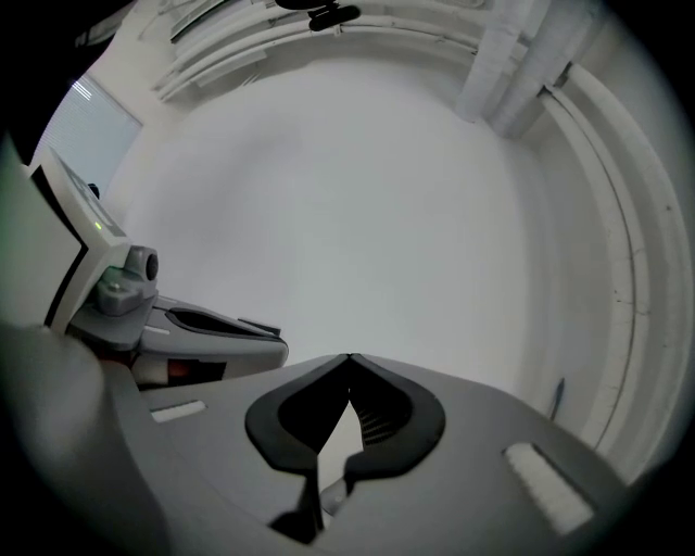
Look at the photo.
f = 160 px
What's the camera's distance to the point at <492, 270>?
Approximately 16.7 in

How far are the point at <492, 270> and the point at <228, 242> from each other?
Approximately 35.7 in

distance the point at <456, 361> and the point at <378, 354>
Approximately 9.4 in

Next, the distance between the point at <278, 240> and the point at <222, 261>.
Approximately 9.6 in

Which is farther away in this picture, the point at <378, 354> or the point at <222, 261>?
The point at <222, 261>

